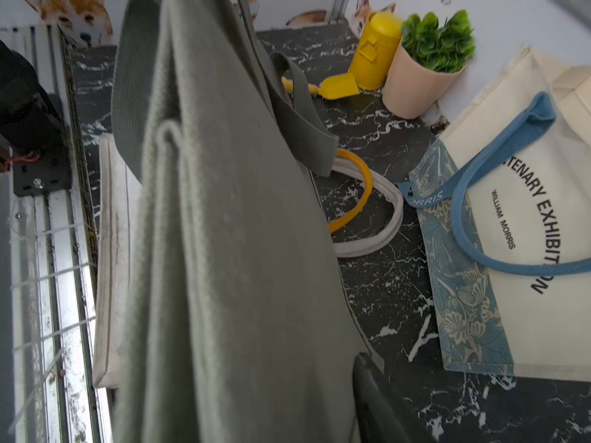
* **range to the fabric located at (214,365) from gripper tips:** 58 mm.
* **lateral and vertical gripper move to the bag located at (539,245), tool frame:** Right by 282 mm, then down by 55 mm.
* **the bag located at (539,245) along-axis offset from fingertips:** 179 mm.
